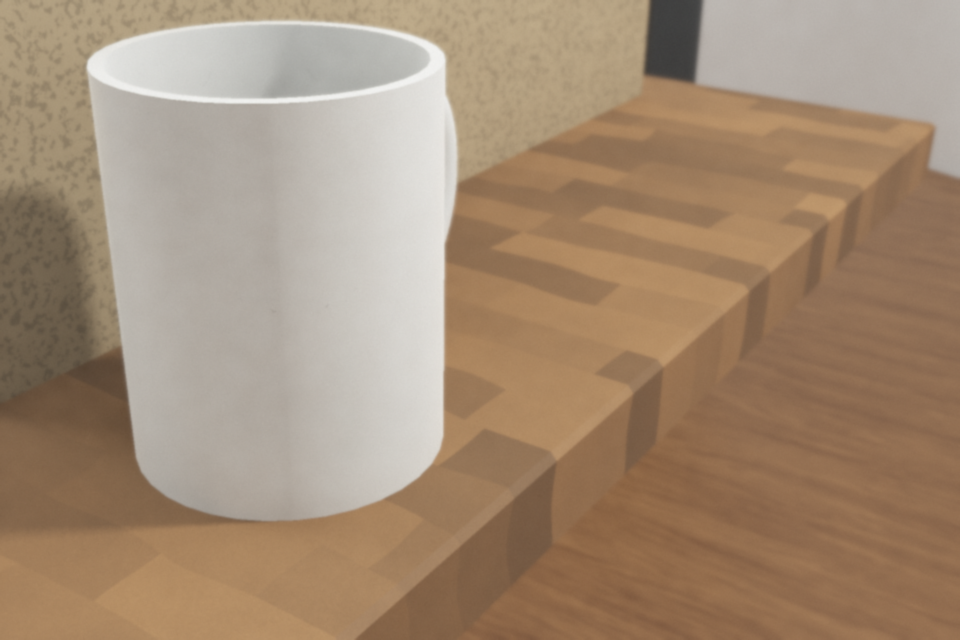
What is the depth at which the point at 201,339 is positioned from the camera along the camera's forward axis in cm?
24.9

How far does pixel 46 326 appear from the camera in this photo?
318 millimetres

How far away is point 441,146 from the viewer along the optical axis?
0.262 metres

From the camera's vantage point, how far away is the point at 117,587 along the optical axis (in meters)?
0.244

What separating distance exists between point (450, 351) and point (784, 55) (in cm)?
363.6

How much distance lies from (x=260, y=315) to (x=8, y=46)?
10.5 cm

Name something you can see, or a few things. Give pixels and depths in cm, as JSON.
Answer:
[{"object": "mug", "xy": [278, 259], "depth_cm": 23.9}]

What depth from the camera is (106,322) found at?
1.104 feet

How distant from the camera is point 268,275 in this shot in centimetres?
24.1

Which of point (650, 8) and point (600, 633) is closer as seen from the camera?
point (600, 633)

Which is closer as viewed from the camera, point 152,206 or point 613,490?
point 152,206

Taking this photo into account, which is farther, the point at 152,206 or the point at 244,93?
the point at 244,93

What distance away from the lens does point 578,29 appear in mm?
536

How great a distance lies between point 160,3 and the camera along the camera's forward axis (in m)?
0.324

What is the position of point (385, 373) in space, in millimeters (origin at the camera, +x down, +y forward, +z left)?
(12, 262, 21)

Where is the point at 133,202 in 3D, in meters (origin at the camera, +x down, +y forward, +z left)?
(-0.024, 0.243, 0.071)

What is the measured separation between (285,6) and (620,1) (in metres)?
0.242

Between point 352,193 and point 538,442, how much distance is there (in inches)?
3.62
